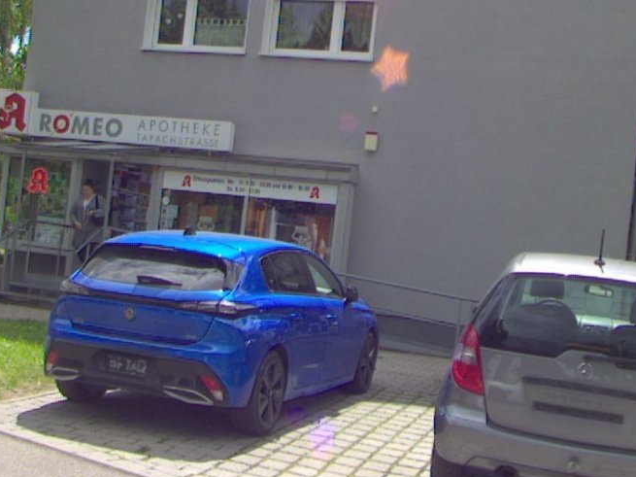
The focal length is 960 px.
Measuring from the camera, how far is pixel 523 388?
5.53 metres

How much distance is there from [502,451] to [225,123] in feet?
40.6

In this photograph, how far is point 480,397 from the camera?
18.5 ft

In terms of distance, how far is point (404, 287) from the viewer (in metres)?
14.3

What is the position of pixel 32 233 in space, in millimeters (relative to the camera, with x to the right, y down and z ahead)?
(-4870, -76, 16327)

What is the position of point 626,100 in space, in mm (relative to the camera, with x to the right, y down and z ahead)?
(4934, -2112, 15386)

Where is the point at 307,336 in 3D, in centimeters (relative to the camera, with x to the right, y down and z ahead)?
(-9, 78, 789)

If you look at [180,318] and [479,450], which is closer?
[479,450]

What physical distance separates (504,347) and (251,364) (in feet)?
6.68

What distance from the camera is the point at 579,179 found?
15.5 meters

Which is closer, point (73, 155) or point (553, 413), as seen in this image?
point (553, 413)

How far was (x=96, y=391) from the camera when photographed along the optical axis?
7.87 m

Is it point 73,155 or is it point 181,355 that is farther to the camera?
point 73,155

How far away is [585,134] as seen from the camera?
15.5 m

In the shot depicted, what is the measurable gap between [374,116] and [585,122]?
11.5 ft

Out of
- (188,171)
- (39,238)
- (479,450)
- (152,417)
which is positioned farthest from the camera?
(39,238)

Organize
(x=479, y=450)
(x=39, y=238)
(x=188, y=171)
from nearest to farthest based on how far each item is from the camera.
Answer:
1. (x=479, y=450)
2. (x=188, y=171)
3. (x=39, y=238)

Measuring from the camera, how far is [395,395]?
32.3ft

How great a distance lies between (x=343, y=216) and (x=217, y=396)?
9.60 metres

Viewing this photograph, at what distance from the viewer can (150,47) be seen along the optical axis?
1815 cm

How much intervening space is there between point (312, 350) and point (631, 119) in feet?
30.4

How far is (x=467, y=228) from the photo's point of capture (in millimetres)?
15979

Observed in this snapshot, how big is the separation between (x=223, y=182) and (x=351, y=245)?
2526mm
